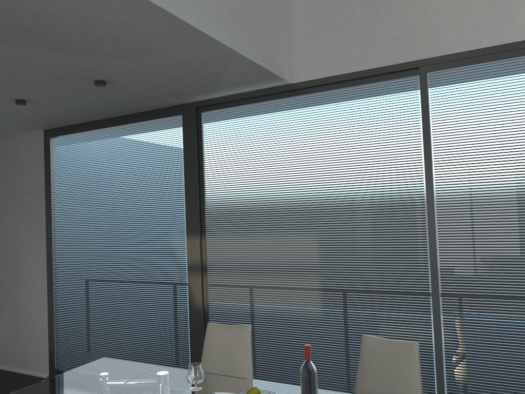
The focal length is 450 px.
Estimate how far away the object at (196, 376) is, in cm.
245.5
